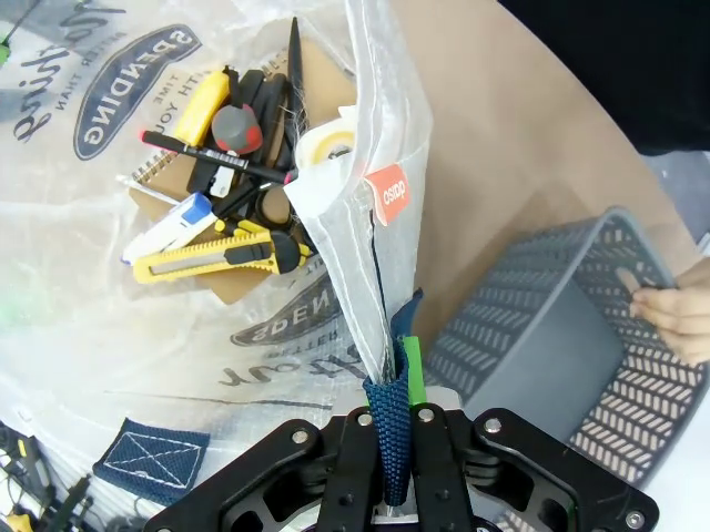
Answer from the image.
Q1. How far is the point at [514, 140] from where the picture was taken?
1. 0.345 metres
2. 0.635 metres
A1. 1

Q2. Nearer to camera: the point at [284, 454], or the point at [468, 279]?
1. the point at [284, 454]
2. the point at [468, 279]
A2. 1

Q3. Work out how far the point at [361, 479] is from the camera's viewpoint.
1. 0.040 metres
2. 0.081 metres
3. 0.162 metres
A3. 2

Q4. Can you tell me which is farther away, the point at [448, 319] or the point at [255, 447]?
1. the point at [255, 447]
2. the point at [448, 319]
A4. 2

Q5. How much distance lies between the point at [468, 279] and the point at [361, 479], point to point?
1. 0.555 metres
2. 0.314 metres
A5. 2

Q6. Where along the depth axis is the point at [604, 372], counting from the camera?
1. 0.644 metres
2. 1.068 metres
3. 0.388 metres
A6. 3

